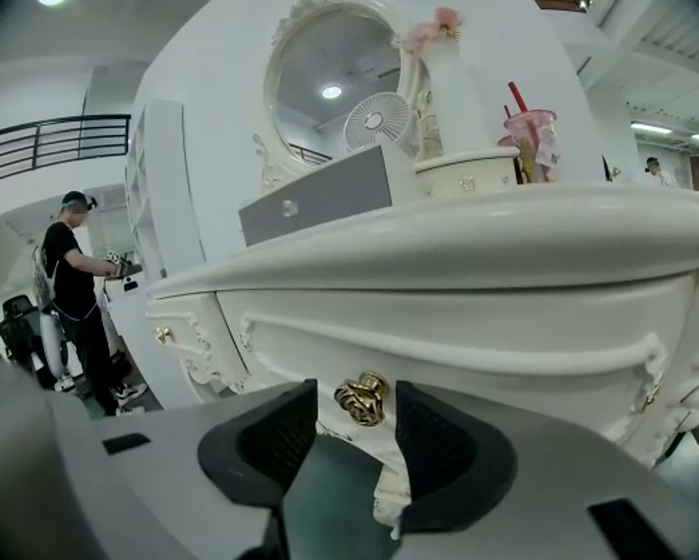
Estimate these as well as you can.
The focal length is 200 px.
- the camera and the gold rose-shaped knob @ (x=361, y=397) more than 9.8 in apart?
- no
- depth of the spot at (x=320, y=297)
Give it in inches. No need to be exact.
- From the lens, the spot at (x=320, y=297) is about 5 in away.
